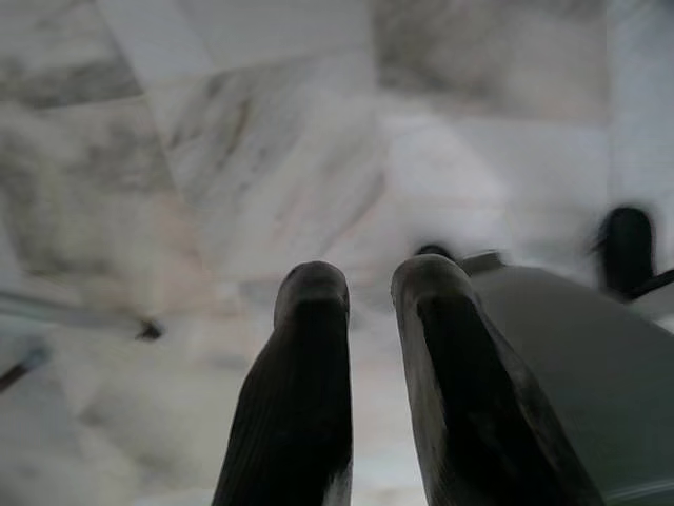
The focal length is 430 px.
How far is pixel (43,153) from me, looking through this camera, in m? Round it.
0.75 metres
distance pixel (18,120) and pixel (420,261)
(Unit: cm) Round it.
92 centimetres
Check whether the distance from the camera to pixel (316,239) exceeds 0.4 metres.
yes
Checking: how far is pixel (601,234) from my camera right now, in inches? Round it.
23 inches
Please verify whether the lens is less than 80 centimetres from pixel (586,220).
yes
